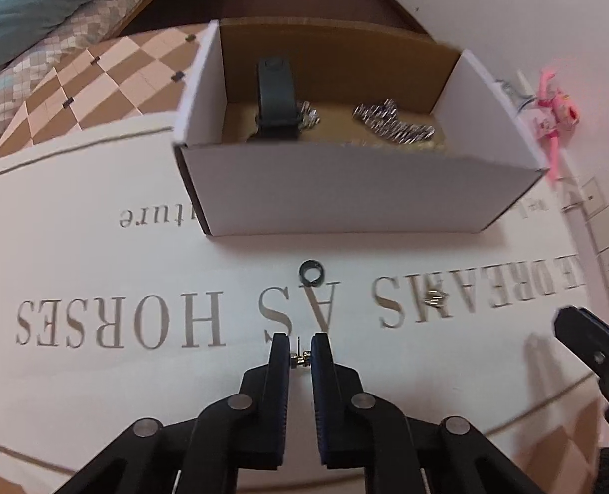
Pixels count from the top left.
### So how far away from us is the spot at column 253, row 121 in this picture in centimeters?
Somewhere near 20.3 centimeters.

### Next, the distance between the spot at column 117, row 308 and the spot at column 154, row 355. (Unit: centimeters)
It comes to 3.5 centimeters.

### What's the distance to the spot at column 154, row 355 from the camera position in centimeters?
13.2 centimeters.

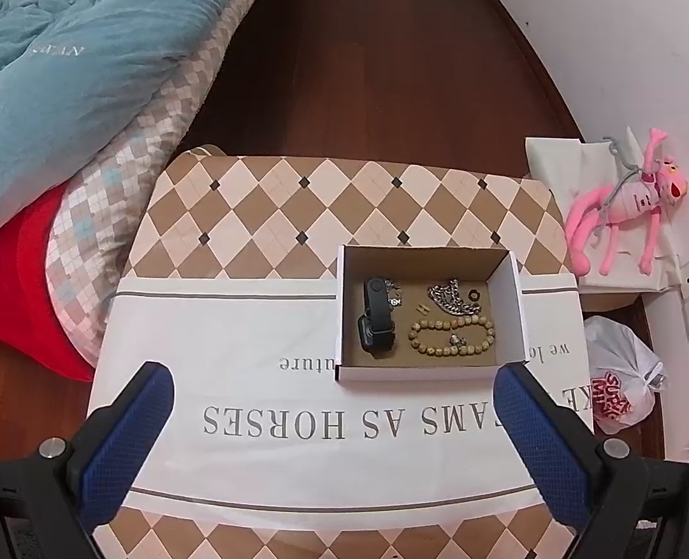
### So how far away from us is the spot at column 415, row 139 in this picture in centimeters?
Somewhere near 115.9 centimeters.

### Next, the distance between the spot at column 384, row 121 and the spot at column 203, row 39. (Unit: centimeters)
It comes to 71.6 centimeters.

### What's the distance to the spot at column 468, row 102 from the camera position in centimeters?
125.2 centimeters.

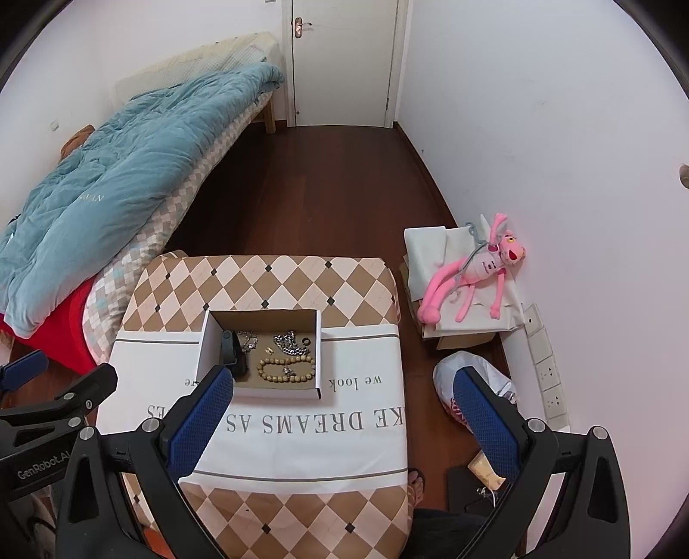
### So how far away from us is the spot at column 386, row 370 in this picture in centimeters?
Somewhere near 41.2 centimeters.

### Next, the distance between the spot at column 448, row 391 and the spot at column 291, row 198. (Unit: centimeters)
It comes to 121.1 centimeters.

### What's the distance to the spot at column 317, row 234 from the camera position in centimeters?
122.9 centimeters.

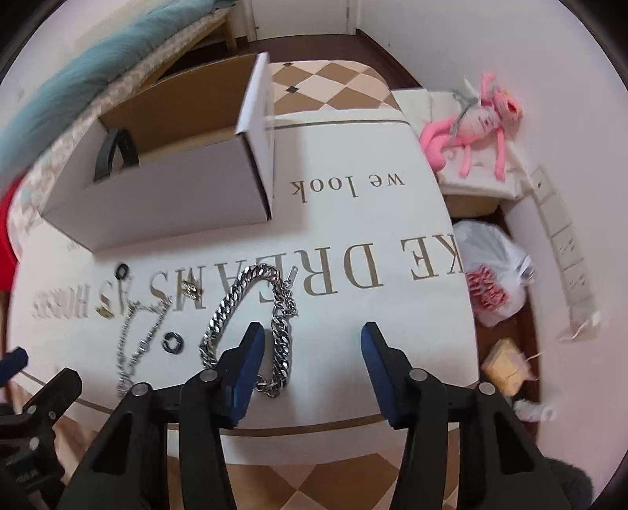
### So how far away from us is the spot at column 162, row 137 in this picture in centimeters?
Somewhere near 18.1 centimeters.

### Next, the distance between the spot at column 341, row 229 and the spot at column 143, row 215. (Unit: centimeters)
It comes to 12.7 centimeters.

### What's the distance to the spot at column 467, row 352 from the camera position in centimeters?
11.9 centimeters.

